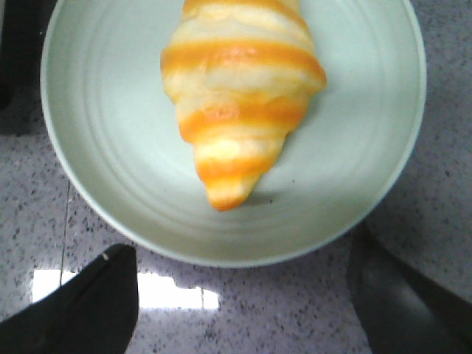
So is the plate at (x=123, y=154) left of the fingers, or right of them?
left
how far ahead of the gripper tips is the plate along its axis
(in cm)
9.4 centimetres
